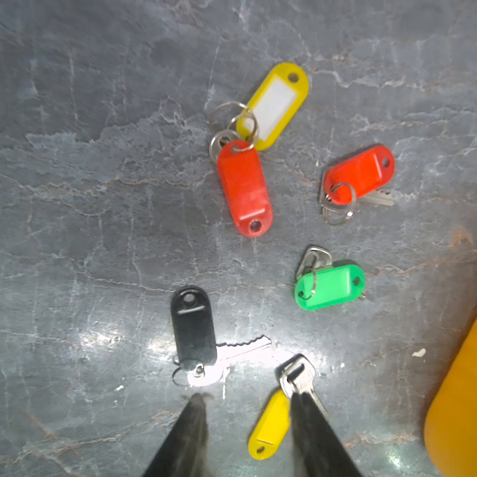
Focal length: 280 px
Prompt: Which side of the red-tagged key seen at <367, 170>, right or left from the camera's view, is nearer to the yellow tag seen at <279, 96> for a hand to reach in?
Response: left

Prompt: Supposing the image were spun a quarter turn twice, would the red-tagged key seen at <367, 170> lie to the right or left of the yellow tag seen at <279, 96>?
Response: left

